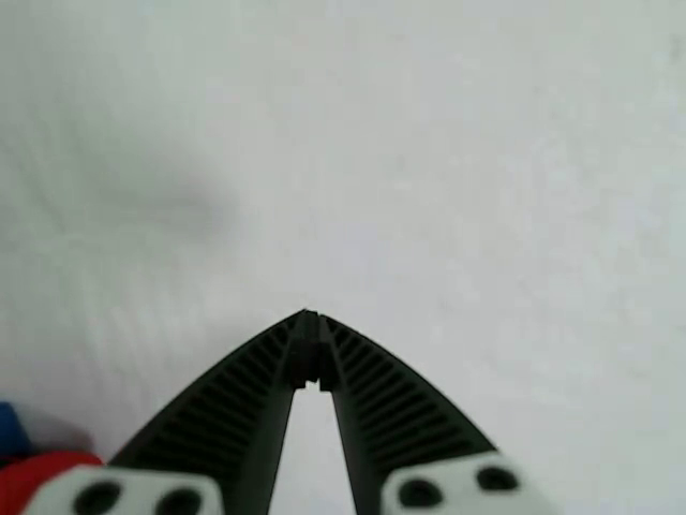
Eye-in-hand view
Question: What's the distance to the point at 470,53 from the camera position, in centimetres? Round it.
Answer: 14

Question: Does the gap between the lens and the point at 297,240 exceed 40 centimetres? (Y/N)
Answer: N

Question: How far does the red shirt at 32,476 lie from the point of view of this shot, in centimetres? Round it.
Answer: 17

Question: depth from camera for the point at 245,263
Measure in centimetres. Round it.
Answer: 17

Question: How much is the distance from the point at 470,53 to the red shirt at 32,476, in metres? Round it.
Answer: 0.21

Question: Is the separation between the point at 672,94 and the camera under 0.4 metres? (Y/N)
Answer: Y

